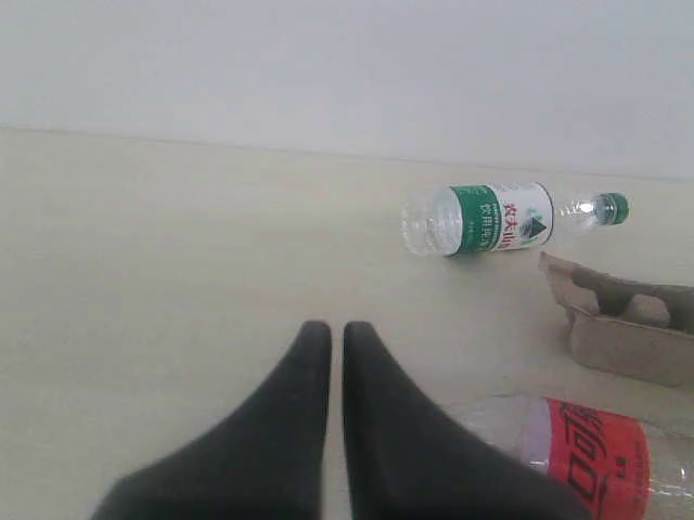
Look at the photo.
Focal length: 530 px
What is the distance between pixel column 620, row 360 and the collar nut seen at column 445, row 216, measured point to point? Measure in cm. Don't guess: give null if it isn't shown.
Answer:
null
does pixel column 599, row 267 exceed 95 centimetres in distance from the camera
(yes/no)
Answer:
no
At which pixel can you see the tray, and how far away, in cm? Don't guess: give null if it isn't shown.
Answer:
column 629, row 326, 35.9 centimetres
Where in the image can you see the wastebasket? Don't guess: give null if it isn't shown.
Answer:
null
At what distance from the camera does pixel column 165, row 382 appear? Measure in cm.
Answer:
35.3 centimetres
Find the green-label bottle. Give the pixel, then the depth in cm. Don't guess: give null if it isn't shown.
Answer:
column 488, row 217, 40.8 centimetres
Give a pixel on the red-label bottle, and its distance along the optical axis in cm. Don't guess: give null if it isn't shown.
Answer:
column 591, row 456, 26.0 centimetres
